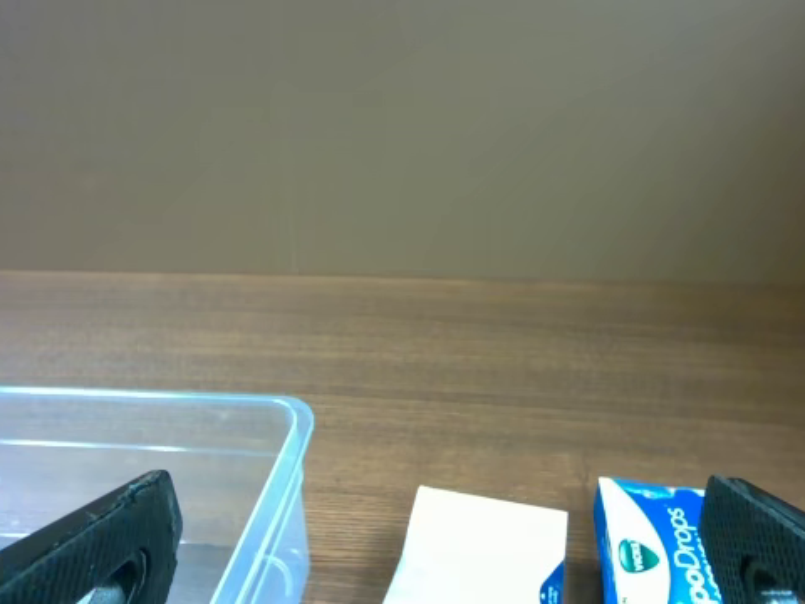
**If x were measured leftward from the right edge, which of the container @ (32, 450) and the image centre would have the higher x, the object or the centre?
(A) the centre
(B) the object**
(B)

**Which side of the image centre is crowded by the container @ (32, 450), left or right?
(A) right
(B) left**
(B)

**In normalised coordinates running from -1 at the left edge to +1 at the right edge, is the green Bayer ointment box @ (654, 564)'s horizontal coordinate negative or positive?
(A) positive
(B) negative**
(A)

